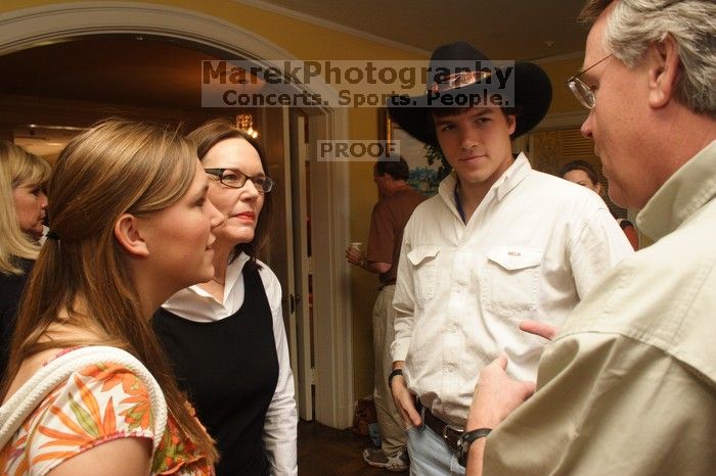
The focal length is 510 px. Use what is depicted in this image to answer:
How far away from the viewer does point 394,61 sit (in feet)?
14.2

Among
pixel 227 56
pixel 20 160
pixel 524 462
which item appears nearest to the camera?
pixel 524 462

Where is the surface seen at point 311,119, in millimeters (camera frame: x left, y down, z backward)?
(355, -909, -3898)

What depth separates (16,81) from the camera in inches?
221

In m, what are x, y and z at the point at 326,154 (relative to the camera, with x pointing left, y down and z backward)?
(0.24, -0.63, -3.88)

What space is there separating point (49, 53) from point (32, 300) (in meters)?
4.68

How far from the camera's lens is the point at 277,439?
1.47 meters

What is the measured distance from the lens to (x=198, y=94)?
265 inches

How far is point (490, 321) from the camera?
51.7 inches

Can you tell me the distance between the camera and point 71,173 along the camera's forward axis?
32.5 inches

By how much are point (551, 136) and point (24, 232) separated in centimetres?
456

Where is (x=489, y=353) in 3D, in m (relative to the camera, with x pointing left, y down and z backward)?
(-0.33, 0.29, -1.29)

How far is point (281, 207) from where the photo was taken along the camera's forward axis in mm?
3818

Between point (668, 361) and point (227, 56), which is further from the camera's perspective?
point (227, 56)

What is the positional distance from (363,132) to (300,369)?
1.96 meters

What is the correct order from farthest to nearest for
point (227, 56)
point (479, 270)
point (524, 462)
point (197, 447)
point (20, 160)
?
point (227, 56) → point (20, 160) → point (479, 270) → point (197, 447) → point (524, 462)

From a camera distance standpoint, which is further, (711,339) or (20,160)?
(20,160)

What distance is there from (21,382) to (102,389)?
15 centimetres

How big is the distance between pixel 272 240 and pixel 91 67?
115 inches

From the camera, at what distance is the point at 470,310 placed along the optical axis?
136 cm

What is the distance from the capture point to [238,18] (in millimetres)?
3213

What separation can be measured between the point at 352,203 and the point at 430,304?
2647 mm

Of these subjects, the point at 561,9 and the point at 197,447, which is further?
the point at 561,9
